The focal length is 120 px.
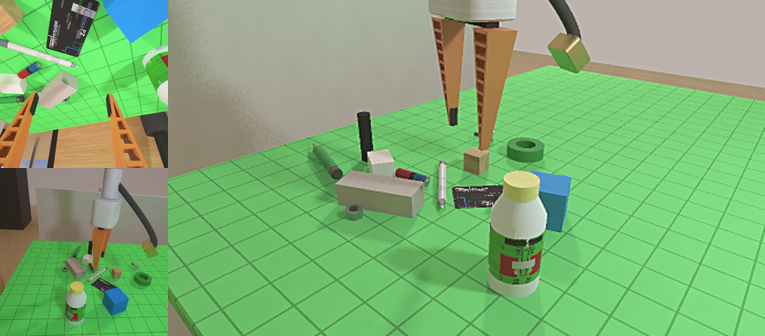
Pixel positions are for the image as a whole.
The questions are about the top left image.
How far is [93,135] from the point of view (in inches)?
23.83

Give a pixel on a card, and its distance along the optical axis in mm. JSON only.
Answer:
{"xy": [70, 25], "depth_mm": 166}

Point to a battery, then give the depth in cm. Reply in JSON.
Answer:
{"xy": [30, 70], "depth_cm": 21.2}

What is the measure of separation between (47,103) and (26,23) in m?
0.161

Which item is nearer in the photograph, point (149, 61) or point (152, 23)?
point (152, 23)

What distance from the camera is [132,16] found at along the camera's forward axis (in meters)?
0.115

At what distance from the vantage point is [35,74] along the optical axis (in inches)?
9.42

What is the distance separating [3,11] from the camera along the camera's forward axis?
12.8cm

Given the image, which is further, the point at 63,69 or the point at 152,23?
the point at 63,69

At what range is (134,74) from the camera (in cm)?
24.0

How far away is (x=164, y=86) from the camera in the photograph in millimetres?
160

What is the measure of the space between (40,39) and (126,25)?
0.406ft

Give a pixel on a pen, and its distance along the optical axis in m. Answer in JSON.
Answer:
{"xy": [35, 53], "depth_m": 0.190}

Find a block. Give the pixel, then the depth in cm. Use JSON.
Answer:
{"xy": [139, 15], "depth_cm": 11.4}

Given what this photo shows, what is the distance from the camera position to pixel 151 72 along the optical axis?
18.7cm

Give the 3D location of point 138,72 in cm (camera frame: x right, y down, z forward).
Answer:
(10.6, -2.1, 23.8)

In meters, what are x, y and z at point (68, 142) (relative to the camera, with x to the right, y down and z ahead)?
(-0.082, 0.306, 0.635)

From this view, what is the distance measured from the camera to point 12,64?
0.220 metres

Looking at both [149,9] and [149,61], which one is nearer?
[149,9]

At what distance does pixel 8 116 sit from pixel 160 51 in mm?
434

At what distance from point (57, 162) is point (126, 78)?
0.569 meters
